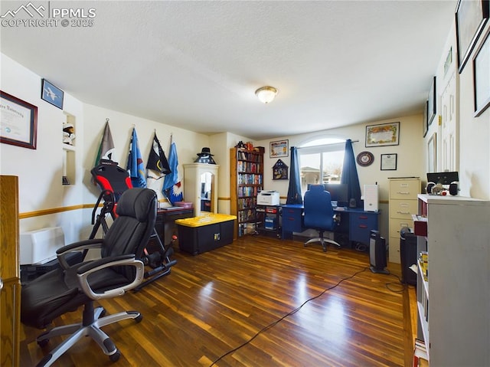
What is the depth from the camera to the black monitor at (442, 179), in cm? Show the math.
Edges: (426, 179), (458, 177)
Real span across the line of sight ≈ 22.1 cm
Apparent span = √((458 − 426)² + (179 − 177)²) = 32 px
Focal length ≈ 190 px
Distance from the camera = focal length × real span ÷ apparent span = 190 × 22.1 ÷ 32 = 131.2 cm
